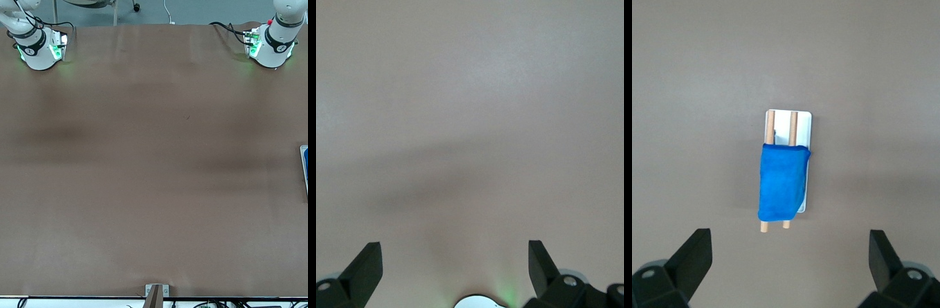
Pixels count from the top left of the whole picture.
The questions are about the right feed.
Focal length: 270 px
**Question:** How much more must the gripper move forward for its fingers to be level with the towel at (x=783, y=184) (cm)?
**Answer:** Approximately 36.2 centimetres.

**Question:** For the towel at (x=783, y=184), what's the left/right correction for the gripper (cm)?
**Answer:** It comes to 3.8 centimetres to the left.

